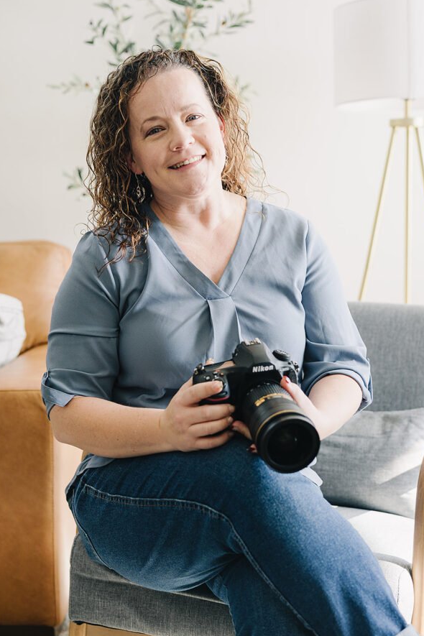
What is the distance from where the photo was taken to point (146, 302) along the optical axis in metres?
1.25

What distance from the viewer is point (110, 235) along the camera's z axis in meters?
1.30

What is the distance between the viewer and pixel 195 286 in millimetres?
1270

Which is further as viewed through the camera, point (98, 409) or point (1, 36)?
point (1, 36)

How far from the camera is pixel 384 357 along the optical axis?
5.33ft

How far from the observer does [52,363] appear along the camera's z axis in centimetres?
124

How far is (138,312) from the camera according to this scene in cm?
125

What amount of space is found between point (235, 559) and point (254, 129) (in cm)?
173

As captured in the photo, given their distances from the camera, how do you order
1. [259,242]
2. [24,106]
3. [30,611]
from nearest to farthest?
[259,242] < [30,611] < [24,106]

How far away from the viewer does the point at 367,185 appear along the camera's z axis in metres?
2.48

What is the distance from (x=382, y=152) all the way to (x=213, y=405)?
167 cm

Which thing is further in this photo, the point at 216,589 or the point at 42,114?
the point at 42,114

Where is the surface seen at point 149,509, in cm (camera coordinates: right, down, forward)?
(-9, 27, 107)

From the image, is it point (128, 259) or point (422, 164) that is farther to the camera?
point (422, 164)

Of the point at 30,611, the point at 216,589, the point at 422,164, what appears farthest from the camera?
the point at 422,164

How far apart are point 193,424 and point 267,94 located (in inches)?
67.0

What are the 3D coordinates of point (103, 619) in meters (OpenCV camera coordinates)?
(-0.18, 0.51, 1.29)

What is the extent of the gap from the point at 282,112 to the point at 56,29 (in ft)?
2.63

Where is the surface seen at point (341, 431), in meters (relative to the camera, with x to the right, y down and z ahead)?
(0.26, 0.23, 1.55)

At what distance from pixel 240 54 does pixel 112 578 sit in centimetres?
178

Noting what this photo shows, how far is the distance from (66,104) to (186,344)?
161 cm

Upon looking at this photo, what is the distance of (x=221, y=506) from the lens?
101 centimetres

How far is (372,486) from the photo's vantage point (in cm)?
148
